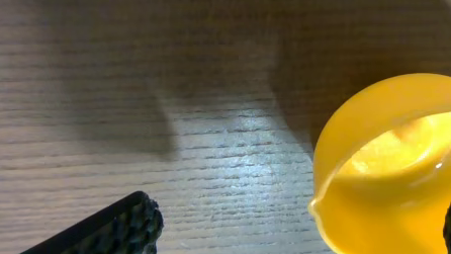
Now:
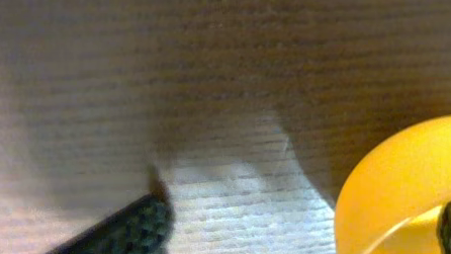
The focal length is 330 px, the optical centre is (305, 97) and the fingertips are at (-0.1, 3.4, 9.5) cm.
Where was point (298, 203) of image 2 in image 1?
[285, 155]
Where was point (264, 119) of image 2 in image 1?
[256, 80]
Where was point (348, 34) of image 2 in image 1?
[325, 9]
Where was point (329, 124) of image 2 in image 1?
[310, 86]
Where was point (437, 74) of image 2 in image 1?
[400, 43]
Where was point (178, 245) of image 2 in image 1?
[182, 192]
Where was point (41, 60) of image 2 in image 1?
[76, 24]
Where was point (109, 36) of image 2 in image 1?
[131, 6]
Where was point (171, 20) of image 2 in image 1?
out of view
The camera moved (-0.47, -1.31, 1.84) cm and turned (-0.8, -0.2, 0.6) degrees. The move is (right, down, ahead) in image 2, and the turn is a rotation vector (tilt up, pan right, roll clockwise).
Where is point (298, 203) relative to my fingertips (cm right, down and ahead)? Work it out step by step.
In image 1: (285, 155)
Lens distortion: small
Corrected for the turn = (285, 155) rotated by (0.8, 0.2, -0.6) degrees = (287, 150)
Parallax in y = 150 - 203 = -53 px
Pixels from centre = 150 - 97 = 53 px
Depth = (focal length · move down - pixels from centre · move ahead) / parallax = (330 · (-1.31) - 53 · 1.84) / (-53) = (-432.3 - 97.52) / (-53) = -529.82 / (-53) = 10.0 cm
Right of the camera = (x - centre x) · depth / focal length = (298 - 305) · 10.0 / 330 = -0.2 cm
Down from the camera = (y - centre y) · depth / focal length = (203 - 97) · 10.0 / 330 = 3.2 cm
From the fingertips = (right, down, depth) - fingertips = (-0.2, 3.2, 10.0) - (-0.1, 3.4, 9.5) = (-0.1, -0.2, 0.5) cm
Between the fingers? maybe
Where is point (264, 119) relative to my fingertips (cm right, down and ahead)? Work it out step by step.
In image 1: (256, 80)
Lens distortion: small
Corrected for the turn = (256, 80) rotated by (0.8, 0.2, -0.6) degrees = (257, 76)
Parallax in y = 76 - 119 = -43 px
Pixels from centre = 76 - 97 = -21 px
Depth = (focal length · move down - pixels from centre · move ahead) / parallax = (330 · (-1.31) - (-21) · 1.84) / (-43) = (-432.3 - (-38.64)) / (-43) = -393.66 / (-43) = 9.2 cm
Right of the camera = (x - centre x) · depth / focal length = (264 - 305) · 9.2 / 330 = -1.1 cm
Down from the camera = (y - centre y) · depth / focal length = (119 - 97) · 9.2 / 330 = 0.6 cm
From the fingertips = (right, down, depth) - fingertips = (-1.1, 0.6, 9.2) - (-0.1, 3.4, 9.5) = (-1.0, -2.8, -0.3) cm
Between the fingers? no
